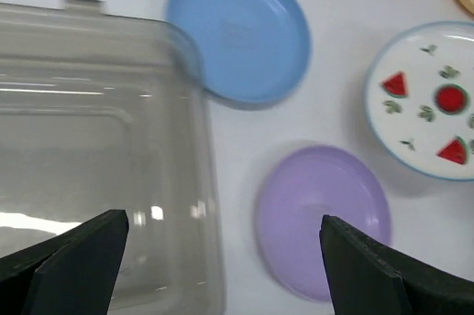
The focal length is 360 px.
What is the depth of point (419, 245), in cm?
52.9
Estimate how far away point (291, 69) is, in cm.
49.5
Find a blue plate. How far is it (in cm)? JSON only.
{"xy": [245, 21], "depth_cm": 48.4}
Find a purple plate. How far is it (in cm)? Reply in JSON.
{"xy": [320, 180], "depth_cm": 48.7}
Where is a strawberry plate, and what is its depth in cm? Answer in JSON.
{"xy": [446, 96], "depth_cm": 49.7}
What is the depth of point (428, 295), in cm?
6.6
